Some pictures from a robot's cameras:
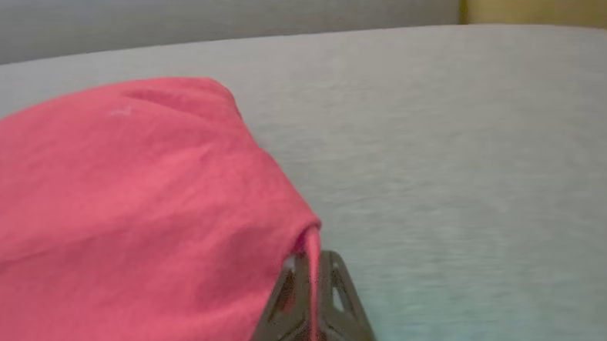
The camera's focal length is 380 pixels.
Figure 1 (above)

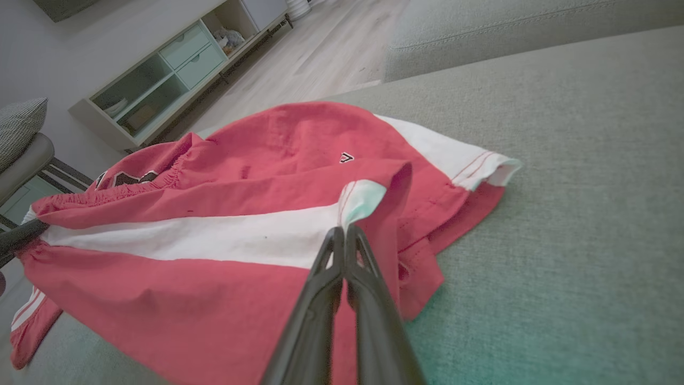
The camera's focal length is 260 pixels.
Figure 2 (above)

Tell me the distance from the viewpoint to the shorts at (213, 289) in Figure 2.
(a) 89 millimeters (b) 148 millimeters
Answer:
b
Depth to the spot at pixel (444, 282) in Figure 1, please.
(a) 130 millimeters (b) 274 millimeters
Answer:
a
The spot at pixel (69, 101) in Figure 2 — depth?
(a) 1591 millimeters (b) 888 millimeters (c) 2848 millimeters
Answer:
a
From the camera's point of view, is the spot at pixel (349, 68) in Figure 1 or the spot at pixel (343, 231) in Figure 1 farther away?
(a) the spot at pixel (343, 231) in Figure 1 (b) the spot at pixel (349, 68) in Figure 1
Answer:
b
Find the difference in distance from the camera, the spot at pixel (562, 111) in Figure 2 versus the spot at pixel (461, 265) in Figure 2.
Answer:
35 millimeters
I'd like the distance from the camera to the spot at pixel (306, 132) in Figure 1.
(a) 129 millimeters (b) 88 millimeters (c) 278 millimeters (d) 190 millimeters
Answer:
d
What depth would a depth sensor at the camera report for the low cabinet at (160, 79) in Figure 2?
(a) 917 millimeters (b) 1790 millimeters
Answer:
b
